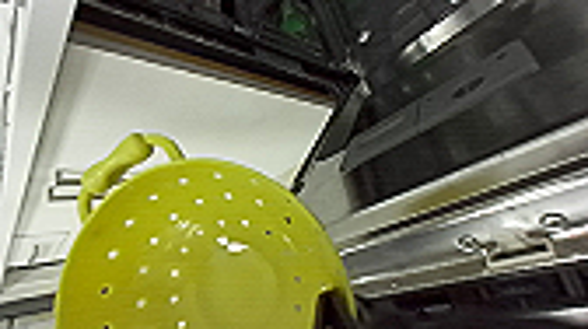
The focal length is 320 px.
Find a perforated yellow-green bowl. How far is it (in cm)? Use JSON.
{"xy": [204, 253], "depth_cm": 18.6}
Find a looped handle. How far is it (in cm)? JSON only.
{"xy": [134, 152], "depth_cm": 18.1}
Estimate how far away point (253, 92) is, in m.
0.61
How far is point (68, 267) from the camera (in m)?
0.15
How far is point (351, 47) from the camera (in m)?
0.86
